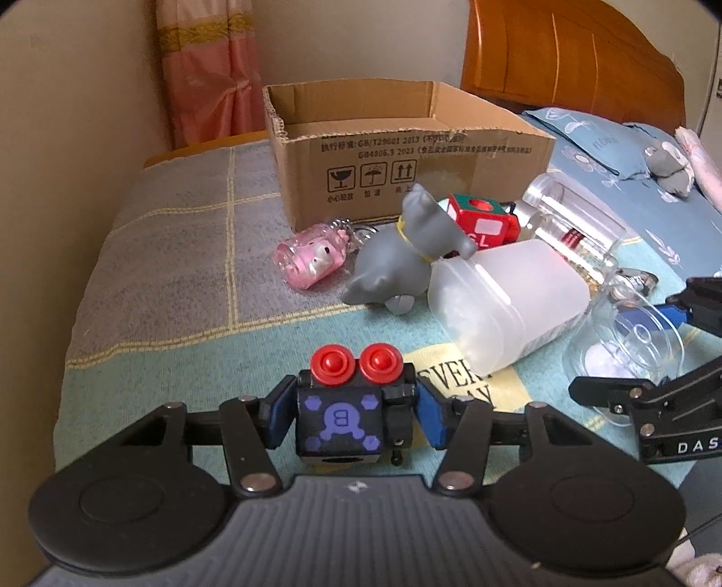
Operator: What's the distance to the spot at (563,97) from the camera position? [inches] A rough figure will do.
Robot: around 37 inches
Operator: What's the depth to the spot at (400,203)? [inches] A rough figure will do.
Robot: around 10 inches
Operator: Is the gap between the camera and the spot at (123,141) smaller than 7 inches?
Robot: no
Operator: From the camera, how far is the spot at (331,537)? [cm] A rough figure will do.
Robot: around 5 centimeters
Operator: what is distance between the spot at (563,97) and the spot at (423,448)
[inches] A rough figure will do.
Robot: around 55 inches
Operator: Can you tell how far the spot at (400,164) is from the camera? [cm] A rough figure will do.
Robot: around 23 centimeters
